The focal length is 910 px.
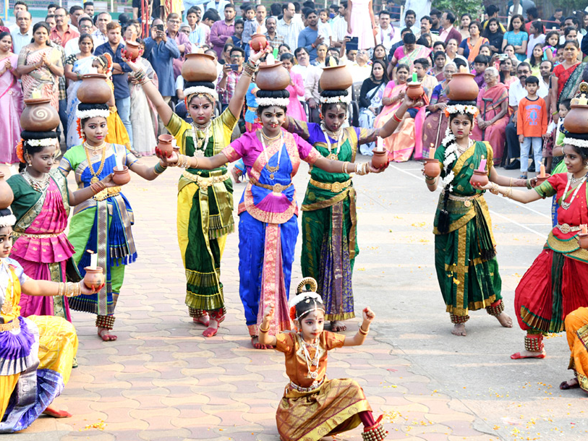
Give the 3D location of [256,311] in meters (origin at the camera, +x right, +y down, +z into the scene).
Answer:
(-0.26, 0.63, 6.32)

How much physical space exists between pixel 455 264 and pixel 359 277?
5.31ft

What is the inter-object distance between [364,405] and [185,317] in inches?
105

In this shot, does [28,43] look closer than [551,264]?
No

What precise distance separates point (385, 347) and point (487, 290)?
0.91m

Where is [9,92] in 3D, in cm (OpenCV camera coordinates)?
(-412, -186, 1326)

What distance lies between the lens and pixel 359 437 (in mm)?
4826

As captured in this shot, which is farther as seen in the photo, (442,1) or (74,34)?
(442,1)

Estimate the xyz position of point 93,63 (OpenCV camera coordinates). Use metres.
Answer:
(-1.45, -1.14, 6.65)

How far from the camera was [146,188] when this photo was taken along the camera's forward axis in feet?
39.7

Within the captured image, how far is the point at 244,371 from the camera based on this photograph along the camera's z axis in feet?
18.9

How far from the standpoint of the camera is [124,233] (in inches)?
247

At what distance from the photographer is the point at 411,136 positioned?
14889 millimetres

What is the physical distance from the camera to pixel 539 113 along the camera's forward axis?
12.9m

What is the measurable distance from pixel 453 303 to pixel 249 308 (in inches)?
58.4

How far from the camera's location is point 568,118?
19.3 ft

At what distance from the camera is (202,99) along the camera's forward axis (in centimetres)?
655

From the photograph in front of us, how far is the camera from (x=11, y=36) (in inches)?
528

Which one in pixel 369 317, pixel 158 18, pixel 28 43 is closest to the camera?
pixel 369 317

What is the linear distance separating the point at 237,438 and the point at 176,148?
192 cm

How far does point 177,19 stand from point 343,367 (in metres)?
10.7

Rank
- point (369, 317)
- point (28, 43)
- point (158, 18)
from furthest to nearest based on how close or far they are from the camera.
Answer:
1. point (158, 18)
2. point (28, 43)
3. point (369, 317)

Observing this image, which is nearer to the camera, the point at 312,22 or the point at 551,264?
the point at 551,264
